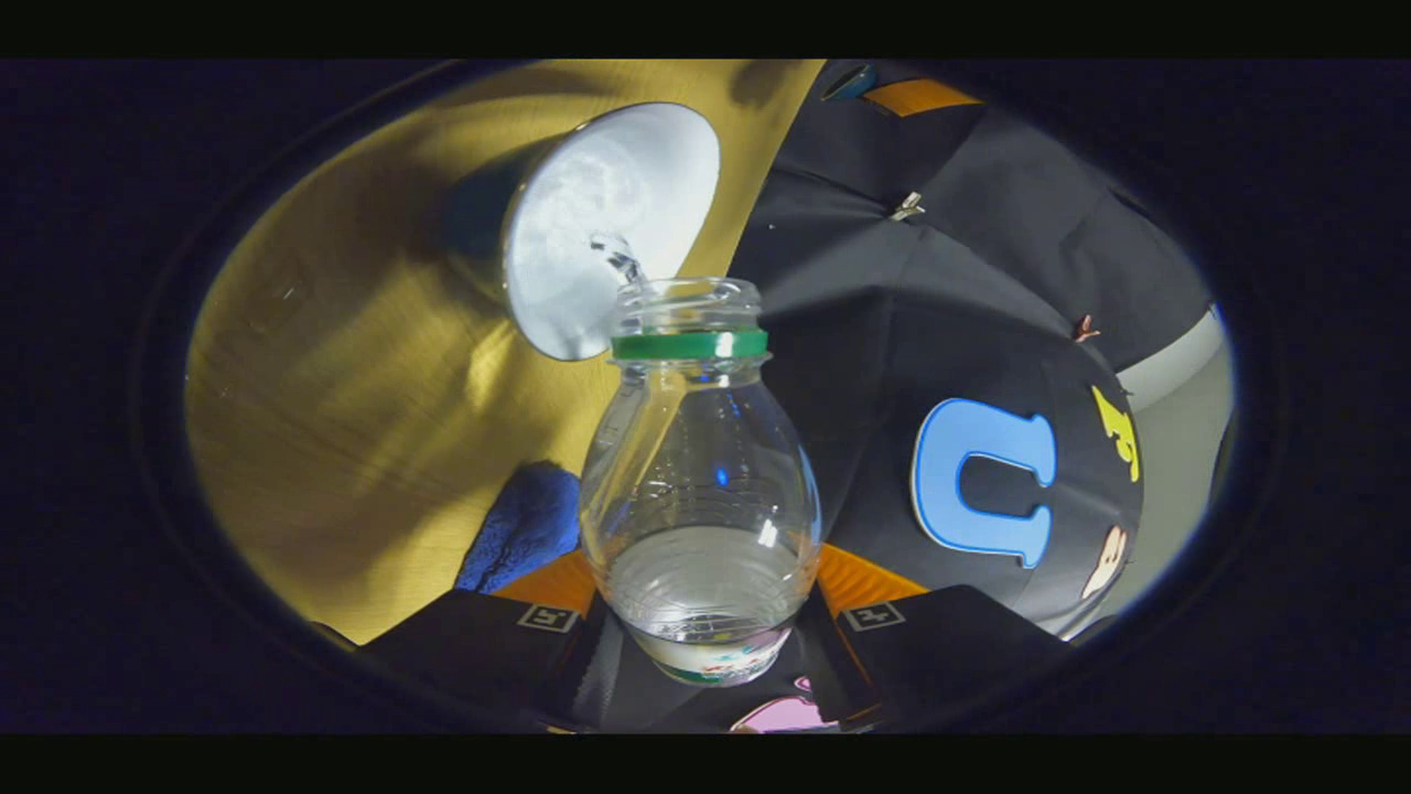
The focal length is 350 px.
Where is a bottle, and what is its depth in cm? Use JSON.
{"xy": [698, 497], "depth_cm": 7.3}
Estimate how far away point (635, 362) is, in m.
0.077
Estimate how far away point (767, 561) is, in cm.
7.6
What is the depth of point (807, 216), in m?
0.439
